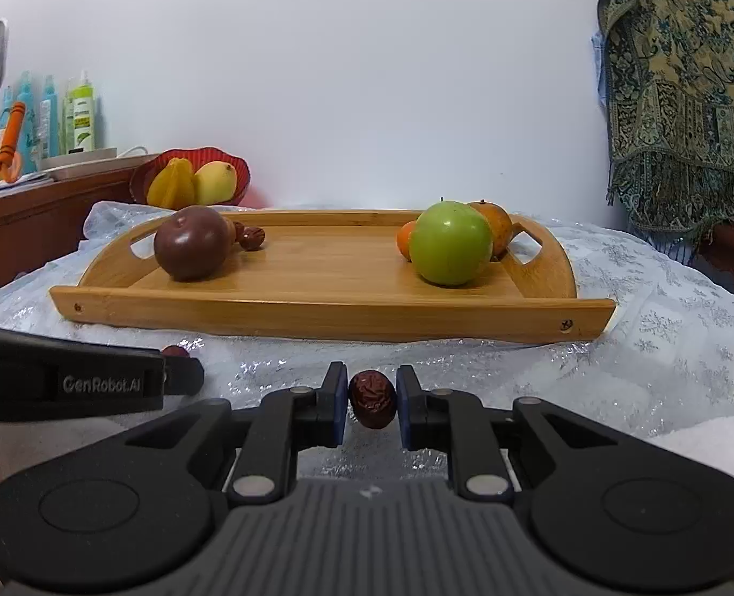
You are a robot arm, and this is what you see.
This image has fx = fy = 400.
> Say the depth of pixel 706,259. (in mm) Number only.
520
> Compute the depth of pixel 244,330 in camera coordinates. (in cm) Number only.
23
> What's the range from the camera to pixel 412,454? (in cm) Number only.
15
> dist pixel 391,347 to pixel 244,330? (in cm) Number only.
9
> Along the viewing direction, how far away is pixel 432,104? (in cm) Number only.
68
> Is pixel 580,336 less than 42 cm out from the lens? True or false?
true
